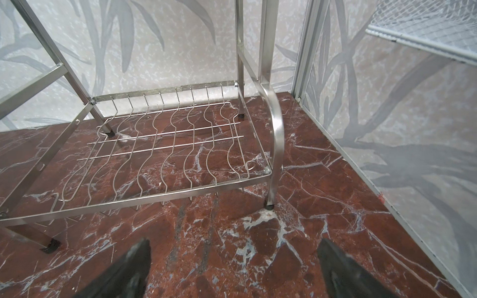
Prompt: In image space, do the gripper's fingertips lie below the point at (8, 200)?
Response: yes

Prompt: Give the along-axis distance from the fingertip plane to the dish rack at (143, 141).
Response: 281 millimeters

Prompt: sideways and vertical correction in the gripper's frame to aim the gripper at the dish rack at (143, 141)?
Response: left by 204 millimeters, down by 63 millimeters

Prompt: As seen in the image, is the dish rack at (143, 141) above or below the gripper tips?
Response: above

